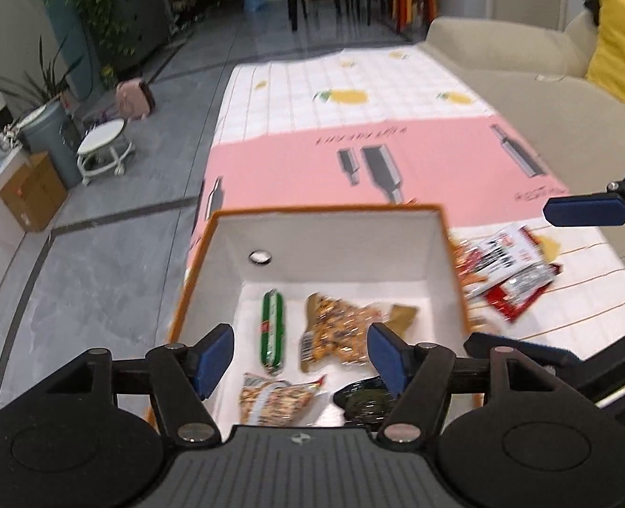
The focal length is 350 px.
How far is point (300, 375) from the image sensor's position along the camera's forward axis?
12.10 inches

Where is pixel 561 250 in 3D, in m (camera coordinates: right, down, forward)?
(0.315, -0.003, 0.365)

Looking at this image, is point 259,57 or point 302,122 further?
point 259,57

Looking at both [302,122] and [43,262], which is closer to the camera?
[302,122]

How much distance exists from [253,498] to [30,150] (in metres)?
1.725

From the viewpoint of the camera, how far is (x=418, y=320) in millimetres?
328

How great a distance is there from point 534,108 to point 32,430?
86.9 centimetres

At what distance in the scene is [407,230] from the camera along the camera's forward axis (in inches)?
11.78

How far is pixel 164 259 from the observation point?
37.61 inches

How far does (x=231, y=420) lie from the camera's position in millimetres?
282

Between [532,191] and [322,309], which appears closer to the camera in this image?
[322,309]

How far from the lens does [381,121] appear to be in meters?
0.593

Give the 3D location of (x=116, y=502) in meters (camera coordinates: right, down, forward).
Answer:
(-0.030, 0.039, 0.039)

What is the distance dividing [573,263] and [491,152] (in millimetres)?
237

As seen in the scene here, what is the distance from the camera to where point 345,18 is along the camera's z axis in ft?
9.344

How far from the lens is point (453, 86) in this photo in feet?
2.242

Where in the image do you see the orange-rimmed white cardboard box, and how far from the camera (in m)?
(331,241), 0.320 m

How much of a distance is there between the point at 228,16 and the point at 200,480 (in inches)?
191.97
